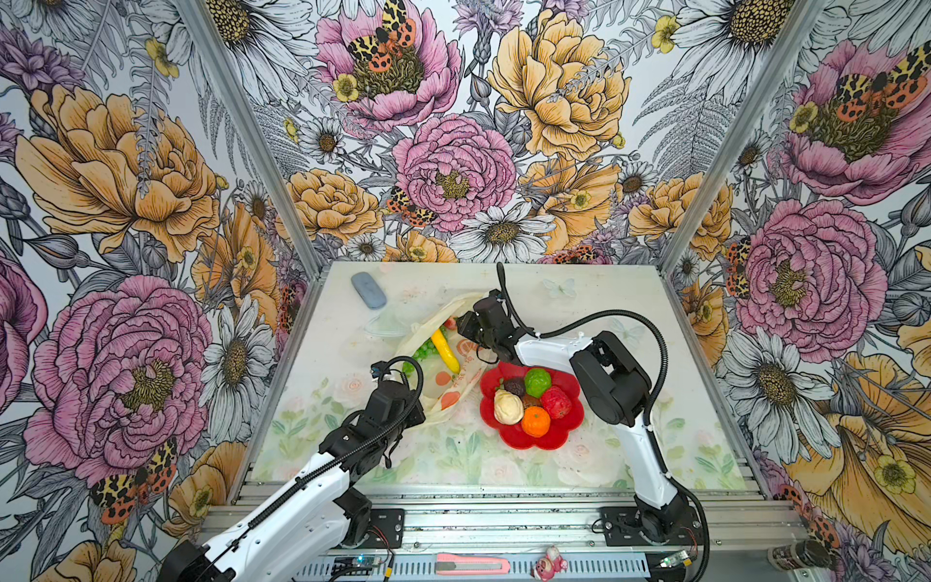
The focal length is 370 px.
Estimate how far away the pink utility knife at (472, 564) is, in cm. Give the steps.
Edges: (434, 564), (510, 564)
Actual size ≈ 14.5 cm
Size in the image = 510 - 434 = 76 px
Distance from the camera = focal length · actual size / size in the image = 370 · 14.5 / 76 = 70.6 cm
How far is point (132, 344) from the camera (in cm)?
60.8
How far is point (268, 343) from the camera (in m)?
1.013
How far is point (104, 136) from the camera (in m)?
0.560
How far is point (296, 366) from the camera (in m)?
1.007
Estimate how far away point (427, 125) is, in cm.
92.1
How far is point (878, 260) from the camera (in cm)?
62.0
